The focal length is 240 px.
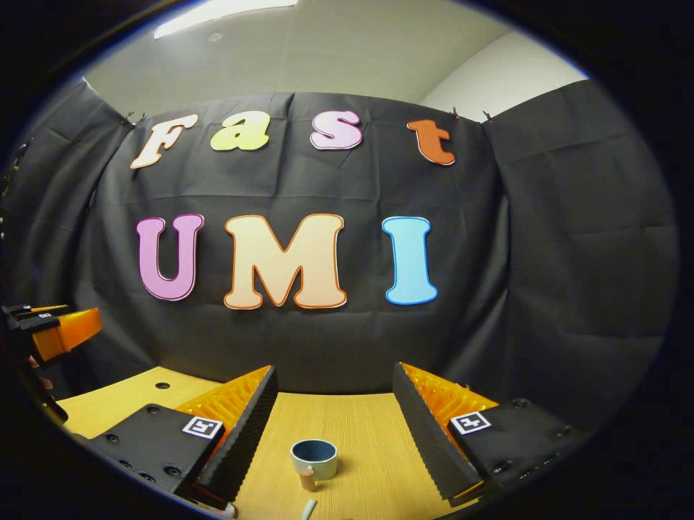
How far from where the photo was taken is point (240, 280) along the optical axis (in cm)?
63.1

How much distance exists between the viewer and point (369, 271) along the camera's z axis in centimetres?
70.5

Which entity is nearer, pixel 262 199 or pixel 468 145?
pixel 262 199

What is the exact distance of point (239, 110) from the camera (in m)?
0.703

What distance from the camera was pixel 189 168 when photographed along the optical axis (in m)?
0.616

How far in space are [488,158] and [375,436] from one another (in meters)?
1.332

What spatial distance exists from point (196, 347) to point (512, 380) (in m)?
1.124

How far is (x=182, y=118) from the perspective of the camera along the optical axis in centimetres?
61.2

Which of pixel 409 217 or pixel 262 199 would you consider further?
pixel 409 217

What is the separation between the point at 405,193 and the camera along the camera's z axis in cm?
77.5

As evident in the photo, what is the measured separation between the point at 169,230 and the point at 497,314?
3.862 ft

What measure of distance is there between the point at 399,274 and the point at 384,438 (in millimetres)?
531

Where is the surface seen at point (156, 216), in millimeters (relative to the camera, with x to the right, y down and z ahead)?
(-619, -170, 558)

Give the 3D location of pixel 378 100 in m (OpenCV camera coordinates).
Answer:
(0.163, -0.868, 0.859)

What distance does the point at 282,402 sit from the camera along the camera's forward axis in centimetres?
54.6

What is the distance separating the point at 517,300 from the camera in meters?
0.679

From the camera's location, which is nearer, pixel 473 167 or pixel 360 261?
pixel 360 261
